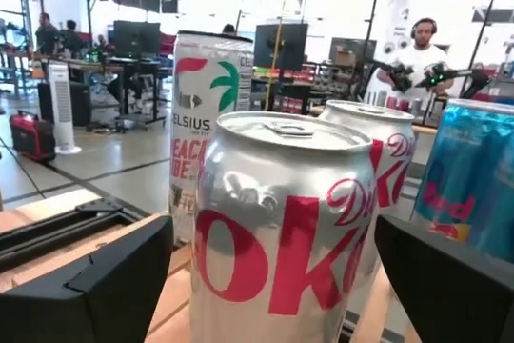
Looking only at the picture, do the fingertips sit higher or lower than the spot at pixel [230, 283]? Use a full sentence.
In the picture, the fingertips appear higher than the spot at pixel [230, 283].
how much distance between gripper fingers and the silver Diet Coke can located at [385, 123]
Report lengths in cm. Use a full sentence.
The separation between the fingertips and the silver Diet Coke can located at [385, 123] measures 11 cm.
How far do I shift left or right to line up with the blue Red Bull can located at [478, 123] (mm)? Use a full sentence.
The off-center distance of the blue Red Bull can located at [478, 123] from the gripper centerline is 109 mm right.
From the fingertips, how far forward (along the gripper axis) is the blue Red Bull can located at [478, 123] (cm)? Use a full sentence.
Looking down the gripper's axis, the fingertips are behind the blue Red Bull can located at [478, 123] by 6 cm.
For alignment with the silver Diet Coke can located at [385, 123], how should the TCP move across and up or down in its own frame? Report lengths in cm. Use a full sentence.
The alignment correction needed for the silver Diet Coke can located at [385, 123] in the gripper frame is 7 cm right and 2 cm up.
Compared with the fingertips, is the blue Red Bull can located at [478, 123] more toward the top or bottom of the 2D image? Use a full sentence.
The blue Red Bull can located at [478, 123] is nearer the top of the 2D image than the fingertips.
